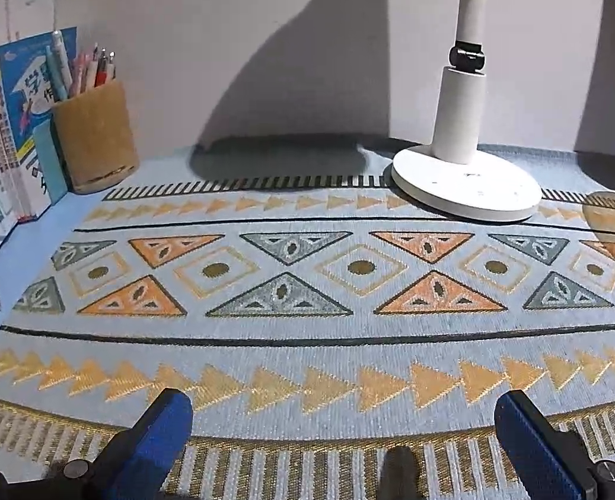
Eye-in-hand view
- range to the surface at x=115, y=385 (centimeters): 16.8
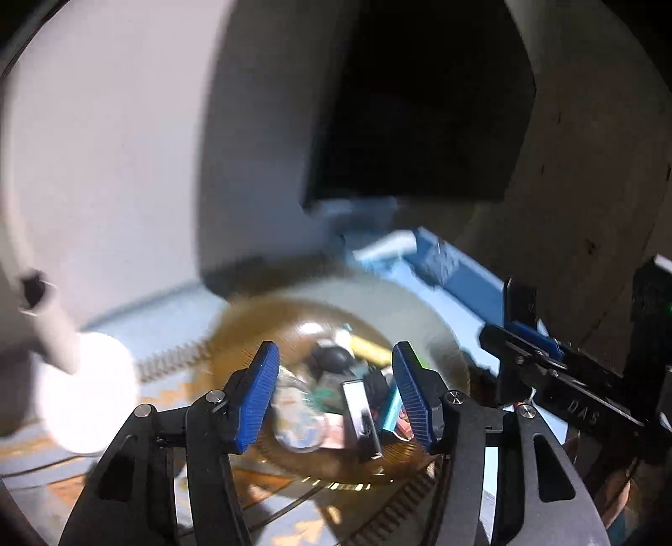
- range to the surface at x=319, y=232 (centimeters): 45.3
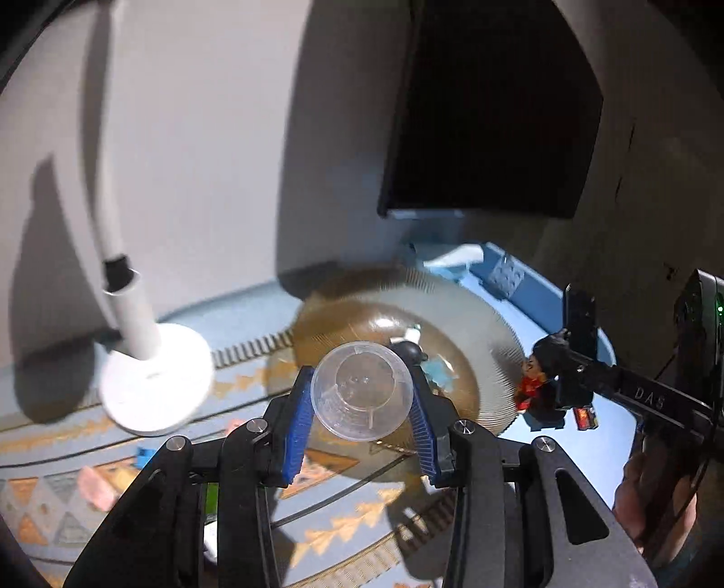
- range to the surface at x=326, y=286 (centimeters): 33.3
